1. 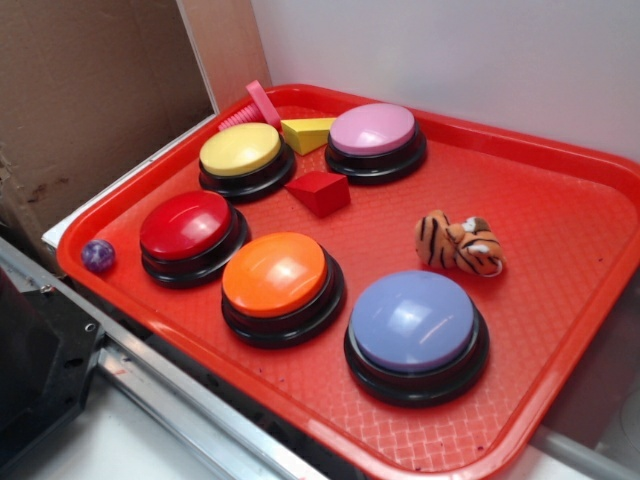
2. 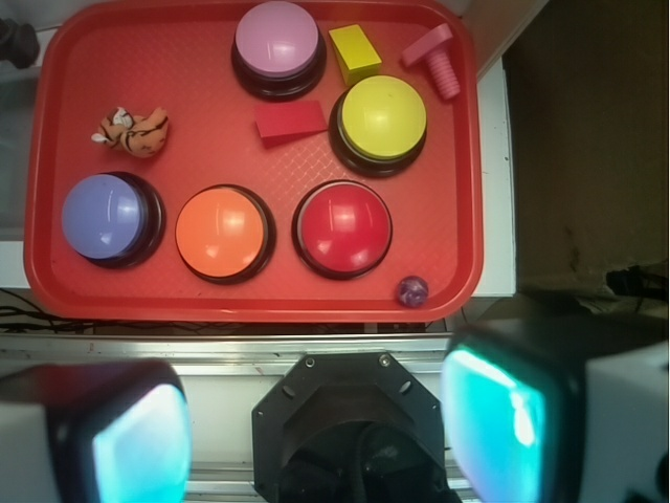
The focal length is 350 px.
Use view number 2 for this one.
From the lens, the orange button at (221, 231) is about 26.8cm away.
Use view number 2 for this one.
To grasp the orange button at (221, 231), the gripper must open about 7.7cm.
